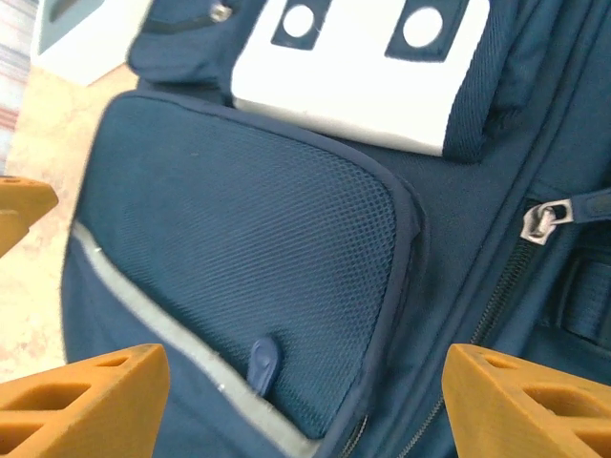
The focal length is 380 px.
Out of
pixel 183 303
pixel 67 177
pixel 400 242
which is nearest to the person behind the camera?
pixel 400 242

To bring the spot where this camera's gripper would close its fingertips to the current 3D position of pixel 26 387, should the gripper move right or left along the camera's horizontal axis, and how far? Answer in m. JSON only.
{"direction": "left", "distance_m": 0.052}

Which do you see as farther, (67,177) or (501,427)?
(67,177)

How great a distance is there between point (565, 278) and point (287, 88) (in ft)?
0.43

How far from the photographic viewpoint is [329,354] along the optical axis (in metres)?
0.13

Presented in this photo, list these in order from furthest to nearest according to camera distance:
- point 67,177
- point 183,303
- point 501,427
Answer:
point 67,177 → point 183,303 → point 501,427

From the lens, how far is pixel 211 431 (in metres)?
0.16

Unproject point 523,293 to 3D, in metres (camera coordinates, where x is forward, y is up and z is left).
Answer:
(0.131, -0.023, -0.077)

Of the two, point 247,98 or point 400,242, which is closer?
point 400,242

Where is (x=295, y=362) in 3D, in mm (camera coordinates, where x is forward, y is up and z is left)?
(140, -51, 3)

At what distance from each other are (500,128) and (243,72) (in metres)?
0.12

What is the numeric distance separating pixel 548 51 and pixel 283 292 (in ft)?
0.42

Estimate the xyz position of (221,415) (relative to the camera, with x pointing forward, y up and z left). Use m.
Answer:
(0.153, -0.078, 0.033)

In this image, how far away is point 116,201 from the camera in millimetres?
219

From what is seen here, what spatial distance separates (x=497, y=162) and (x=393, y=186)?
40 mm

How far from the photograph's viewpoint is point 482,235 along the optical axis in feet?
0.44

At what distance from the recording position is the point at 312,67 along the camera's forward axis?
162mm

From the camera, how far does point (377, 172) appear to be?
0.13 meters

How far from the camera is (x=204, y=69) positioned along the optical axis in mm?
203

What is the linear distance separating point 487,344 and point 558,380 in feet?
0.22

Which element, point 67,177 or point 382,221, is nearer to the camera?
point 382,221

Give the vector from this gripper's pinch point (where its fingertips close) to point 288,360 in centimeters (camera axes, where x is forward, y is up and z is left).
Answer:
(4.8, -1.7, 0.6)

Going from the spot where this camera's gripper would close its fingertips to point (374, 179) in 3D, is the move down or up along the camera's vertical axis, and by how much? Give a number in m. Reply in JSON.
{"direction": "up", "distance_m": 0.050}

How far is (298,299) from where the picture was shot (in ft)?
0.46

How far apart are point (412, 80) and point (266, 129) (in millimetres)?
62

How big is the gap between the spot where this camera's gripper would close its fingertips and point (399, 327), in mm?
56

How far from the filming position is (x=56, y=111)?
1.770 ft
